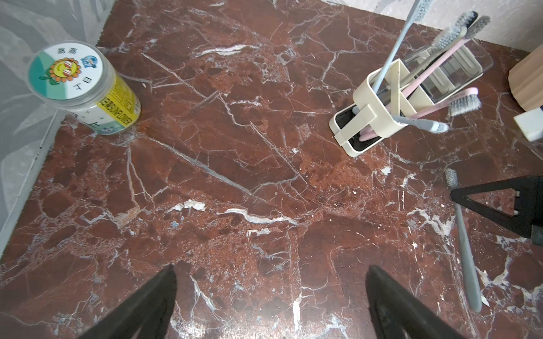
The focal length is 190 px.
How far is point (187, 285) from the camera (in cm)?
26.1
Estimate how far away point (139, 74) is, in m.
0.331
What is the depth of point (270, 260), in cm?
28.4
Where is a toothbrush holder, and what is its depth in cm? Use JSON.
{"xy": [374, 117], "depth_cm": 25.7}
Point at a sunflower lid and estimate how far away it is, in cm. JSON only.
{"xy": [66, 67], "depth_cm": 22.6}
